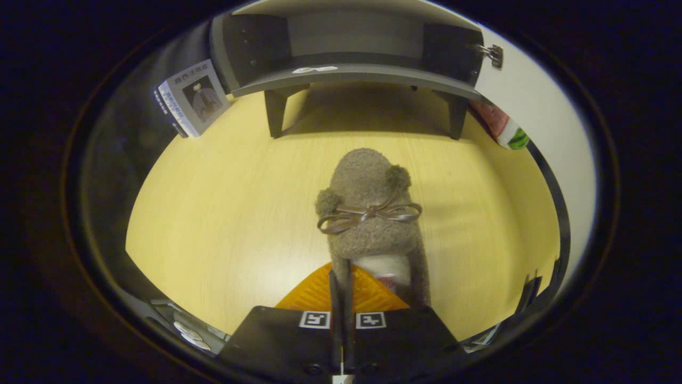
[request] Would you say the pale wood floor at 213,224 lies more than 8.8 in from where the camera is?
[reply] No.
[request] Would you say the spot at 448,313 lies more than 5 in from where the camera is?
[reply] No.
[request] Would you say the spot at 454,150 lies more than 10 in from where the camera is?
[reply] No.
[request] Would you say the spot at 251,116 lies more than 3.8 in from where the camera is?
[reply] Yes.
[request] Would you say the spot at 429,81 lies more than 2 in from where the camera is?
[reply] Yes.
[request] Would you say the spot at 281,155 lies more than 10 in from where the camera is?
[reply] No.
